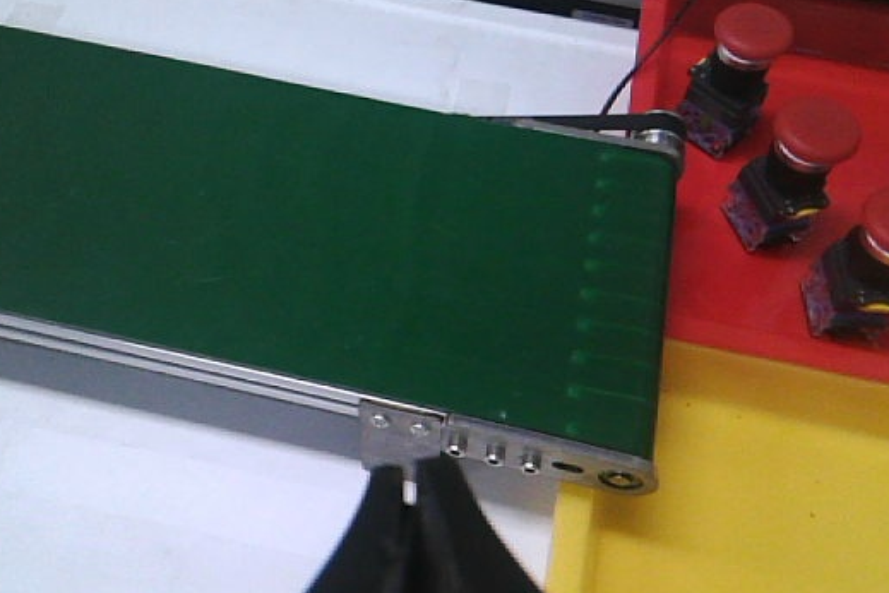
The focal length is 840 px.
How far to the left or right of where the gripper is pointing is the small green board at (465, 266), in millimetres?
Just about 19 mm to the right.

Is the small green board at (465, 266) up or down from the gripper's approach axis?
Move the gripper down.

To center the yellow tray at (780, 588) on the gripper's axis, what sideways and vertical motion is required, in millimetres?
Move the gripper 148 mm to the right and 163 mm down.

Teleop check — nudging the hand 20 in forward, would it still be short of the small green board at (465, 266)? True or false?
False

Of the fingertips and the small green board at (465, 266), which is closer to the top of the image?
The small green board at (465, 266) is nearer the top of the image than the fingertips.

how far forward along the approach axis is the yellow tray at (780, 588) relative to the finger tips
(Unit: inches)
Something like 7 in.

